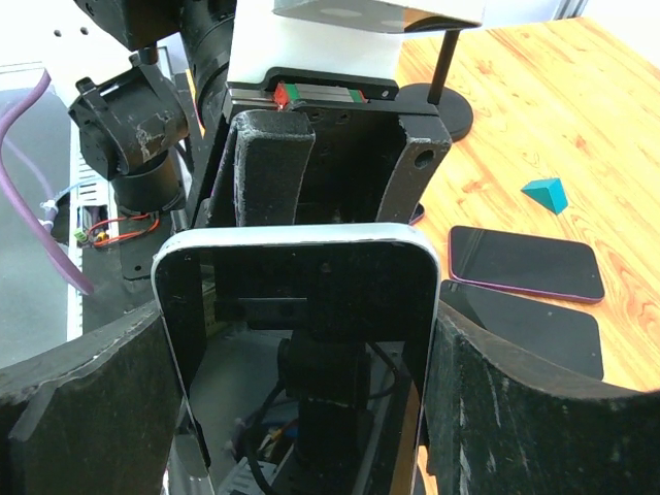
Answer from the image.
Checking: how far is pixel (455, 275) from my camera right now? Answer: 42.9 centimetres.
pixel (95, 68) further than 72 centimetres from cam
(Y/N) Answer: N.
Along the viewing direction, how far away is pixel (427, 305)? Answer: 11.0 centimetres.
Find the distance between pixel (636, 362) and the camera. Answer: 39.4 centimetres.
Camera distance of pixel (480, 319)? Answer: 40.2 centimetres.
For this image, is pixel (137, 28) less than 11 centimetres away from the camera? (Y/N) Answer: N.
